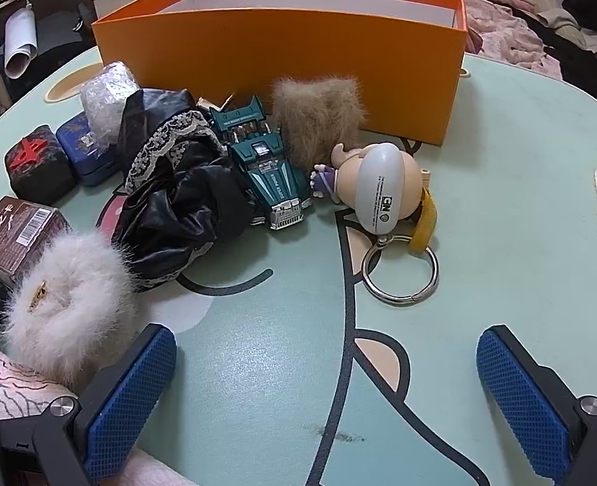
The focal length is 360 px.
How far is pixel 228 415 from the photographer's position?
4.06 inches

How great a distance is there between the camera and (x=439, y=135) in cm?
17.6

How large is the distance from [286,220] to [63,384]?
10.5 centimetres

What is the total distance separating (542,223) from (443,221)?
5.4cm

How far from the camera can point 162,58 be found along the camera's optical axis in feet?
0.653

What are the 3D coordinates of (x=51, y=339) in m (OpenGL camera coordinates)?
(-0.079, -0.031, -0.092)

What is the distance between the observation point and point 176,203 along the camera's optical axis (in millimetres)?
123

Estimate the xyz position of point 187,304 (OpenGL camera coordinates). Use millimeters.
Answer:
(-42, -23, -129)

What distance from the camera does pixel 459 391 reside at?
0.102m

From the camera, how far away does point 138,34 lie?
7.34 inches

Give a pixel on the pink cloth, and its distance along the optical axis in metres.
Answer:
(35,396), 0.081 metres

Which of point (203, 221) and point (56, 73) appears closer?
point (203, 221)

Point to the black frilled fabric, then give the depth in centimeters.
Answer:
(187, 198), 12.3 centimeters

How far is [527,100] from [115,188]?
0.288 m

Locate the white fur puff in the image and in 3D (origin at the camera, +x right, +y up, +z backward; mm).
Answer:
(64,308), at (-78, -22, -100)

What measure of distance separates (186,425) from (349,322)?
6.6 cm

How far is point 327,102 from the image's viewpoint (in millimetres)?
138

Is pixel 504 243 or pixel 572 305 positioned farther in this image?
pixel 504 243

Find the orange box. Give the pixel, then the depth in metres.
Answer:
(280, 58), 0.176 metres

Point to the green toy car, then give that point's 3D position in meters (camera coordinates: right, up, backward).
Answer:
[268,168], at (-0.012, 0.029, -0.141)

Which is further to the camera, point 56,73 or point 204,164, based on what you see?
point 56,73

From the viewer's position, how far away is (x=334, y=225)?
150 mm
